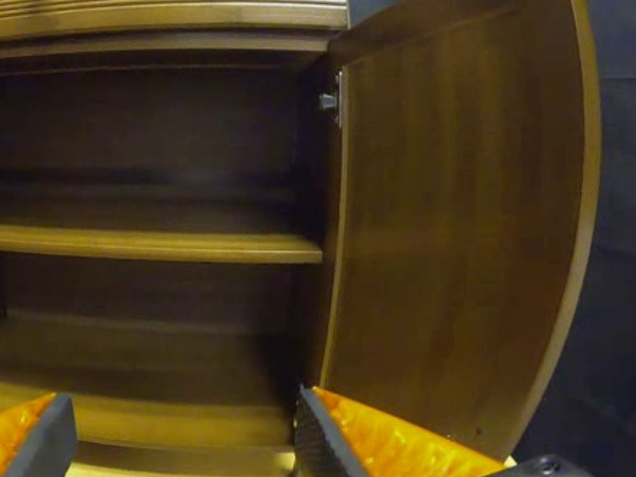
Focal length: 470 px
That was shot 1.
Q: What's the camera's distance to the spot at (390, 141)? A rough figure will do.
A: 32cm.
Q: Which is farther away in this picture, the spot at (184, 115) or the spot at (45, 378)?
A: The spot at (184, 115).
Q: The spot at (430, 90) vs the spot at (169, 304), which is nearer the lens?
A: The spot at (430, 90).
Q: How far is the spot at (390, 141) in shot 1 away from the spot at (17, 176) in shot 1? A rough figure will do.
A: 65cm.
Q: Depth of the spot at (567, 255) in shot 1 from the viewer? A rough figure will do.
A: 17cm.
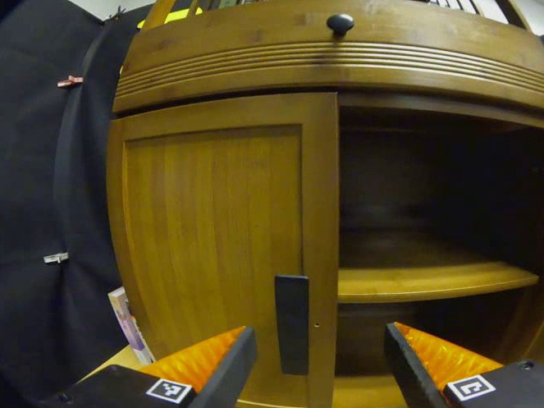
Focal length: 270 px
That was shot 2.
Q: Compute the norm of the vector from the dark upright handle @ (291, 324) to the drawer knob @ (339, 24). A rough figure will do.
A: 34cm.
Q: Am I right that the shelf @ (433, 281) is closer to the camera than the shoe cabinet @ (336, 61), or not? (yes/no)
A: No.
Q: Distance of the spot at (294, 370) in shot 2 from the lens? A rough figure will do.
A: 24cm.
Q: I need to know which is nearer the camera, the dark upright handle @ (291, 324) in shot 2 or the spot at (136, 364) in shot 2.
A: The dark upright handle @ (291, 324) in shot 2.
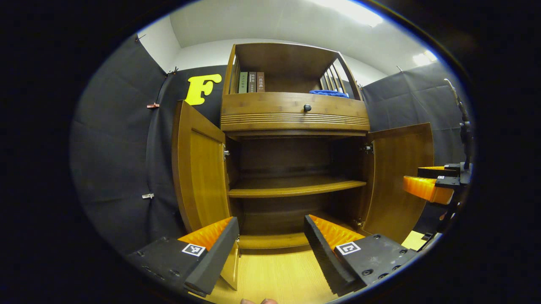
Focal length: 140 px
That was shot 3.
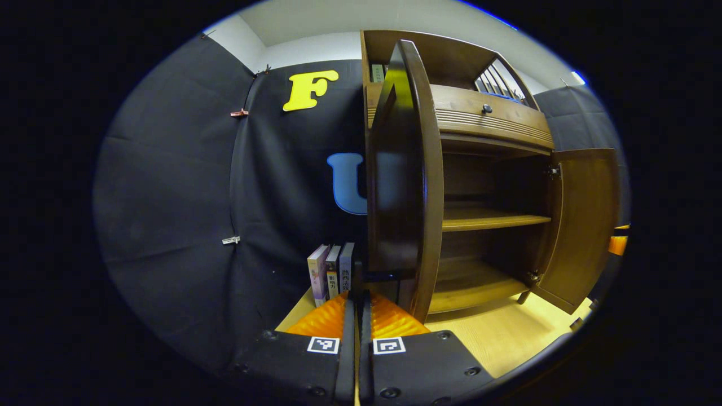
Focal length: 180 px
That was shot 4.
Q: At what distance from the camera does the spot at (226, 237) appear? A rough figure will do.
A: 66cm.
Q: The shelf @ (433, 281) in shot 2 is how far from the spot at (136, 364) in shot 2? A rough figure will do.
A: 73cm.
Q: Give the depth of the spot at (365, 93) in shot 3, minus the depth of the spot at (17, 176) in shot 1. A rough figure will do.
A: 24cm.
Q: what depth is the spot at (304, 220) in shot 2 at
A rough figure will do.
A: 25cm.
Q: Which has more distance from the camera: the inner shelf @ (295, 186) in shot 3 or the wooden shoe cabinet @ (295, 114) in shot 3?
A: The inner shelf.
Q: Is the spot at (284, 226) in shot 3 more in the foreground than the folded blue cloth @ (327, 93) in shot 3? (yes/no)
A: No.
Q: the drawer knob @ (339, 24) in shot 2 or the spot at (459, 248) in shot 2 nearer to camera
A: The drawer knob @ (339, 24) in shot 2.
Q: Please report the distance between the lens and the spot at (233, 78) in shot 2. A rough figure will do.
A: 24cm.
